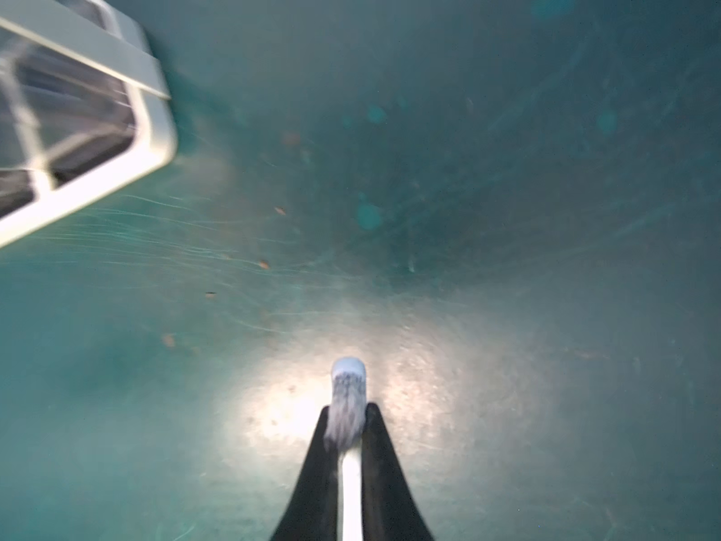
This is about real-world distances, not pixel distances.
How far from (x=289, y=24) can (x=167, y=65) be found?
73 mm

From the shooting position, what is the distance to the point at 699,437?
14.8 centimetres

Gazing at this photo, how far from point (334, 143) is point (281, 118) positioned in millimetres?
31

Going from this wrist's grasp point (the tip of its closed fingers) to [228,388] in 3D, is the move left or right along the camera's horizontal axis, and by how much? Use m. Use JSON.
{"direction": "left", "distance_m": 0.074}

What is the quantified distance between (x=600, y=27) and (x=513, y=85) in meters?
0.039

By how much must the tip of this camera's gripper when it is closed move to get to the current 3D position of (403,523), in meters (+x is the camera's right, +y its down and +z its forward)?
(0.013, -0.001, -0.038)

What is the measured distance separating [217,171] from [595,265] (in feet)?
0.631

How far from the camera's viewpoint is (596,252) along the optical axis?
143mm

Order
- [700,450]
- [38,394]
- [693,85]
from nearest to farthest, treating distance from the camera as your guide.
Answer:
1. [693,85]
2. [700,450]
3. [38,394]

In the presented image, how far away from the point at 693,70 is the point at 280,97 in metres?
0.181

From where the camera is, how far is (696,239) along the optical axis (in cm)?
13.7

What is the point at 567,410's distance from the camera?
0.154 metres

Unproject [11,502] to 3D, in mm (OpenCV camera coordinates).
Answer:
(-257, 159, 218)

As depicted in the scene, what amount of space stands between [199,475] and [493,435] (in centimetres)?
17.5

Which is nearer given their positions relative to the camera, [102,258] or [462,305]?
[462,305]

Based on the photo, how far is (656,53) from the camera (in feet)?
0.421

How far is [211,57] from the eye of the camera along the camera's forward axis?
0.153 metres

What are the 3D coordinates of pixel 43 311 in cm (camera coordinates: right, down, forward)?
(-21.2, 2.5, 19.1)

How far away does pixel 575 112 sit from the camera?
0.444ft

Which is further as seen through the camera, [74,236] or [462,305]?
[74,236]

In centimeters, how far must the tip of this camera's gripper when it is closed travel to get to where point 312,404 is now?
8.2

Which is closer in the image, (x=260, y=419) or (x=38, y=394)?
(x=260, y=419)

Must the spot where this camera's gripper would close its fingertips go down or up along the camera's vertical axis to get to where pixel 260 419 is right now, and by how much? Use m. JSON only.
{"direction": "down", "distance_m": 0.036}

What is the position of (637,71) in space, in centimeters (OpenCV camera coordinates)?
(11.7, -7.9, 13.0)

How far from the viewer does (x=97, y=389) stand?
0.193 meters

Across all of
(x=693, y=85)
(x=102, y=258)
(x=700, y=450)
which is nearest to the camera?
(x=693, y=85)

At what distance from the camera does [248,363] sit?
0.575ft
